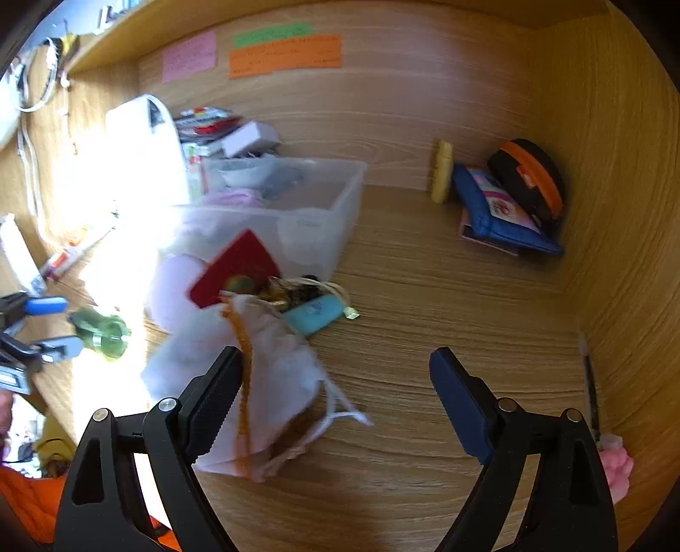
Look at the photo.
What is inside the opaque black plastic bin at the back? The plastic bin is clear rather than opaque black, and it holds assorted items, including a small white box.
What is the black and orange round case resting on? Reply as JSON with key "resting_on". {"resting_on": "blue pouch"}
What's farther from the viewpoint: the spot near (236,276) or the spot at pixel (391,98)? The spot at pixel (391,98).
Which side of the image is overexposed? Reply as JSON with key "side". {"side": "left"}
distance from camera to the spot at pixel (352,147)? Approximately 40.4 cm.
